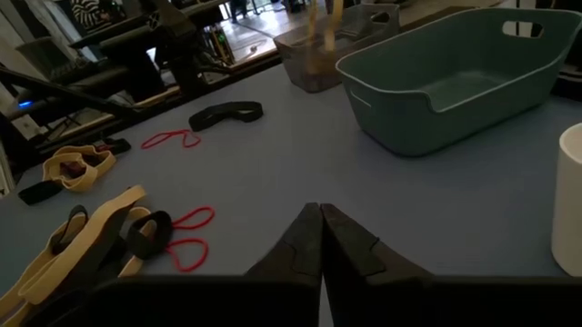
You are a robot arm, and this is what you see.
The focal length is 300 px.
Query: Looking at the image, is the grey basket at <324, 77> situated on the gripper's left or right?
Result: Right.
Query: on the wrist cam picture how far up or down is the teal basket at <456, 75> from where the fingers aim
Result: Up 0.030 m.
Query: You're trying to reach the teal basket at <456, 75>. Move left or right?
Result: Right.
